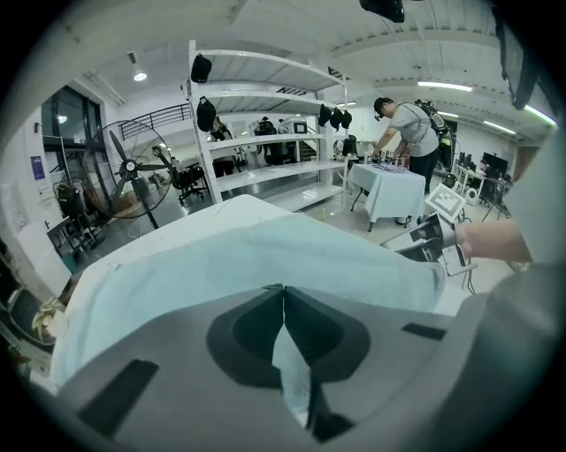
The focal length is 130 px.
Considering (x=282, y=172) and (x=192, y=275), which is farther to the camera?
(x=282, y=172)

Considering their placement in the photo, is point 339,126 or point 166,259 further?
point 339,126

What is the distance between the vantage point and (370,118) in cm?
350.7

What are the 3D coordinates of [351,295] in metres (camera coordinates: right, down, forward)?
(0.084, 0.088, 0.140)

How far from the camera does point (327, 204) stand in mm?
2031

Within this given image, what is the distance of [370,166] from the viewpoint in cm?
132.4

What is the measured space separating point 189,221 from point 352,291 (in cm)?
44.7

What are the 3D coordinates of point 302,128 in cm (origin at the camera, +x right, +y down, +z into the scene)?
(25.5, -117.8, 144.9)

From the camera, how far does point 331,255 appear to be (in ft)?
0.660

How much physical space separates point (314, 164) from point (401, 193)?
1.205 metres

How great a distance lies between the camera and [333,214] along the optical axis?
176.0 cm

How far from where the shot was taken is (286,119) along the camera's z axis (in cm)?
136.5

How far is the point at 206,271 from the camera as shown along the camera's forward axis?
195mm

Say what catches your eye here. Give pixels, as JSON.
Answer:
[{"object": "person", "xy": [409, 124]}]

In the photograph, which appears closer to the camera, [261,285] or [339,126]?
[261,285]

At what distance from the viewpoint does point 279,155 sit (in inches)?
101.78

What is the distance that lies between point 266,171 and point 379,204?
1262mm
